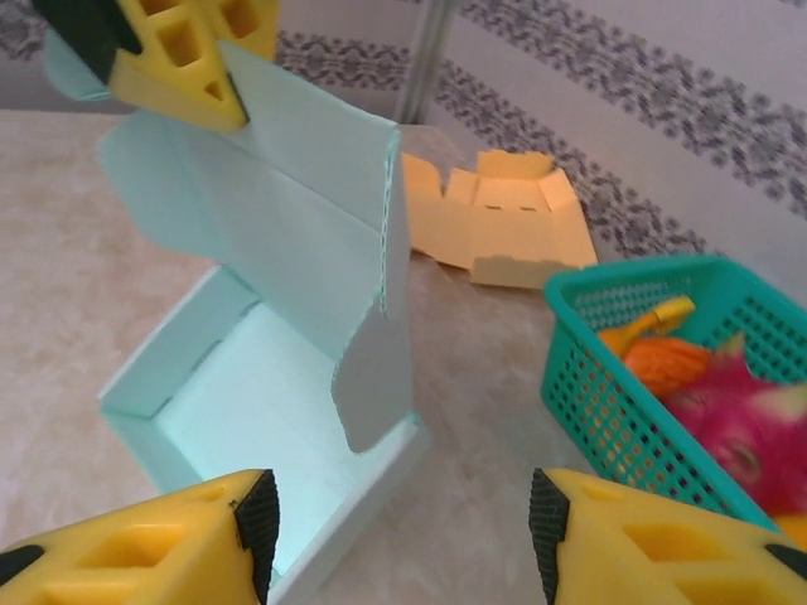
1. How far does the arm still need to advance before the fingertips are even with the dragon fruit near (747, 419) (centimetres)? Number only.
18.6
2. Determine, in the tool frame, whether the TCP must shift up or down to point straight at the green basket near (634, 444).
down
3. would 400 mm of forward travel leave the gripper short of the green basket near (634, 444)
no
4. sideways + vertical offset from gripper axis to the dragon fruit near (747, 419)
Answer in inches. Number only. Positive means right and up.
8.8, -5.2
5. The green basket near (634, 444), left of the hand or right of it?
right
